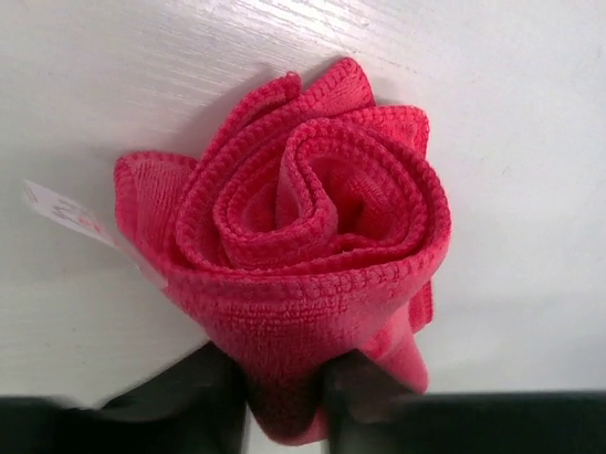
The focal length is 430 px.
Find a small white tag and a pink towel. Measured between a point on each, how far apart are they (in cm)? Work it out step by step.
Small white tag: at (61, 211), depth ~ 13.2 cm
Pink towel: at (311, 254), depth ~ 10.6 cm
Difference in the image plane ~ 7.7 cm
Depth difference = 13.2 - 10.6 = 2.6 cm
Distance = sqrt(difference in the image plane**2 + depth difference**2) = sqrt(7.7**2 + 2.6**2) = 8.1 cm
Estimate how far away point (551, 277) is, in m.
0.306
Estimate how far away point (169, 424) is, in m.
0.056
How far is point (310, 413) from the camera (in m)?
0.106
